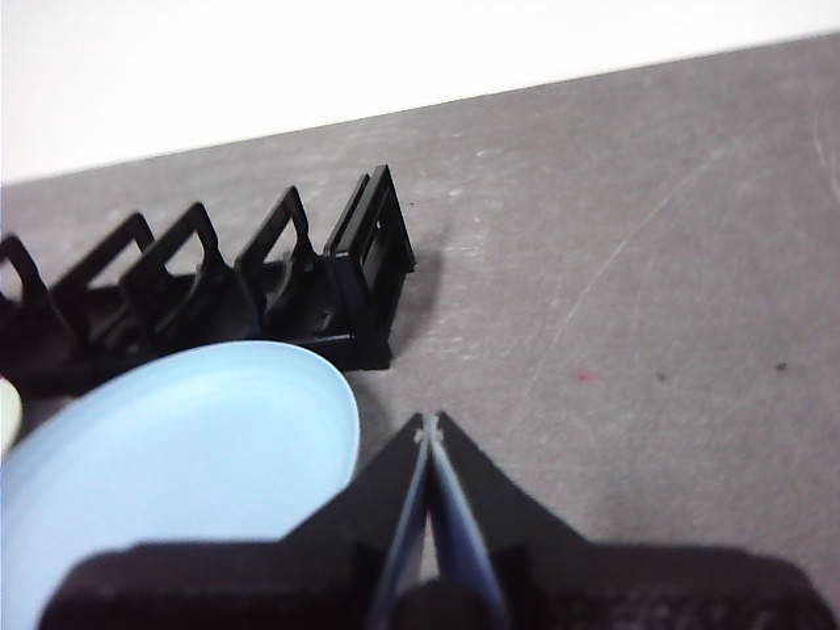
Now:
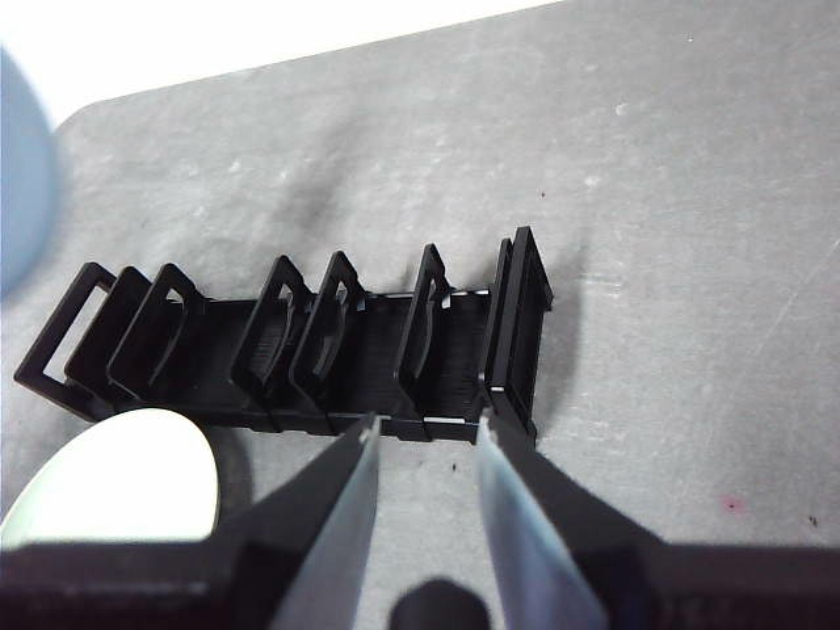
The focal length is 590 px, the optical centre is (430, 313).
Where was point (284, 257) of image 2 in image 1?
[138, 215]
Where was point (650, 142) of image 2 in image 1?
[505, 168]
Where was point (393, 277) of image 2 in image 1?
hidden
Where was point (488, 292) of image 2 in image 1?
hidden
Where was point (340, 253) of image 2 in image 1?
[200, 205]
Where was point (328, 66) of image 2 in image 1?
[225, 149]
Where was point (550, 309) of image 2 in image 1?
[412, 270]
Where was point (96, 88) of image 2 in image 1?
out of view
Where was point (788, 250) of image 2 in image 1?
[620, 213]
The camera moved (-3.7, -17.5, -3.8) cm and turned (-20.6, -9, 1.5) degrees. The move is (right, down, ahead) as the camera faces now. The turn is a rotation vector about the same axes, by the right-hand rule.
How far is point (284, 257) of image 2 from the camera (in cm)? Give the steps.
Same point in image 1: (138, 215)
Lens distortion: small
With the camera's turn undone = (138, 215) rotated by (20.6, 9, -1.5) degrees = (212, -5)
Shift in y = -5 - 257 = -262 px
Pixels from centre = -5 - 313 = -318 px
Depth = (focal length × move down - pixels from centre × move ahead) / shift = (590 × (-17.5) - (-318) × (-3.8)) / (-262) = (-10325 - 1208.4) / (-262) = -11533.4 / (-262) = 44.0 cm
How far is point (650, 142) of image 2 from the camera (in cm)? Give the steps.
Same point in image 1: (505, 168)
Lens distortion: small
With the camera's turn undone = (505, 168) rotated by (20.6, 9, -1.5) degrees = (618, -107)
Shift in y = -107 - 142 = -249 px
Pixels from centre = -107 - 313 = -420 px
Depth = (focal length × move down - pixels from centre × move ahead) / shift = (590 × (-17.5) - (-420) × (-3.8)) / (-249) = (-10325 - 1596) / (-249) = -11921 / (-249) = 47.9 cm
